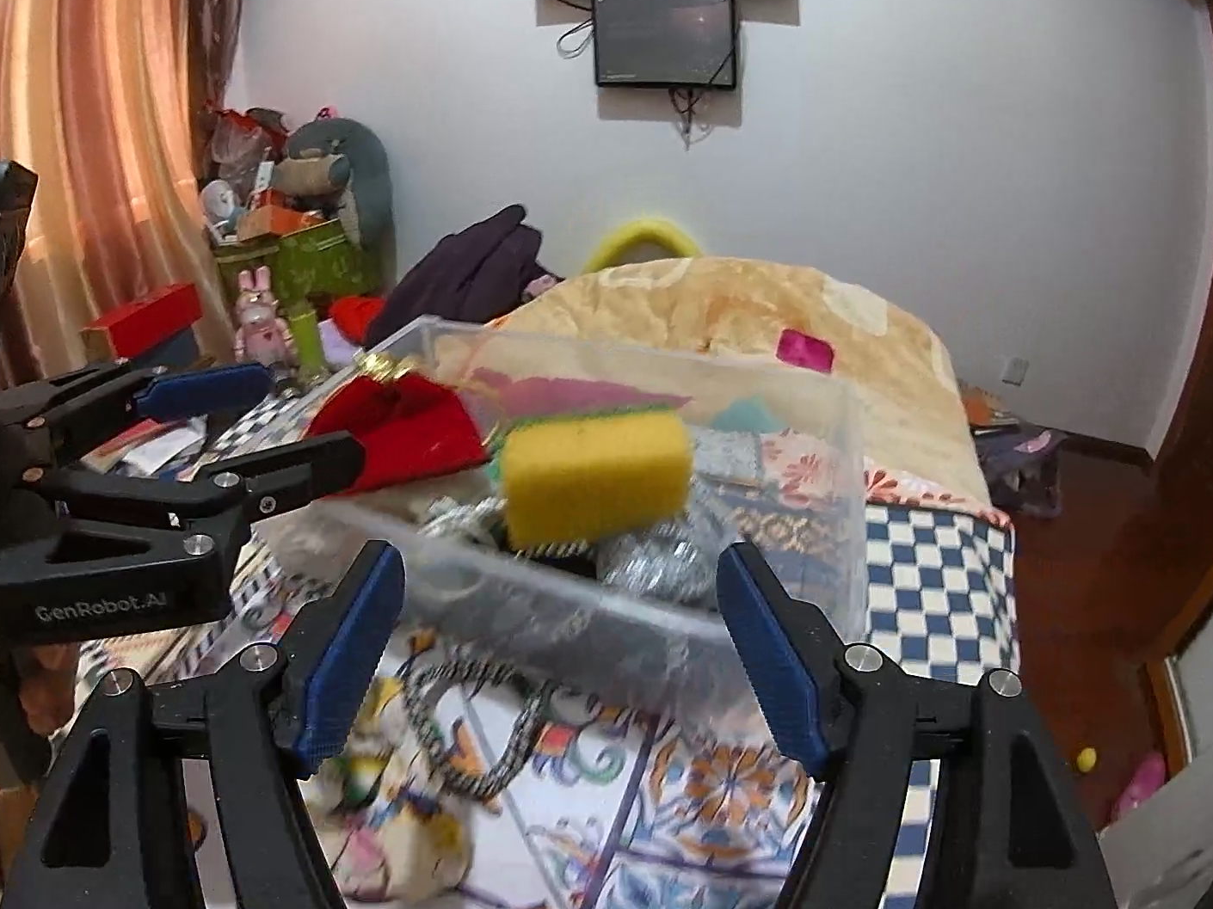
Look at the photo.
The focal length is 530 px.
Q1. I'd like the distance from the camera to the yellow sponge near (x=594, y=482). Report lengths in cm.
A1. 17.0 centimetres.

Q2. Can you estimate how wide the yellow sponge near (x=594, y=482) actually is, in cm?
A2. 4.3 centimetres.

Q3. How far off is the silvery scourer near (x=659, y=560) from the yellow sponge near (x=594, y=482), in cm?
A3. 3.4 centimetres.

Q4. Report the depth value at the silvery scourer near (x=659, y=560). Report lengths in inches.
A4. 6.7 inches.

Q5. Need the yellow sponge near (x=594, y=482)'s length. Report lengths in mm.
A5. 64 millimetres.

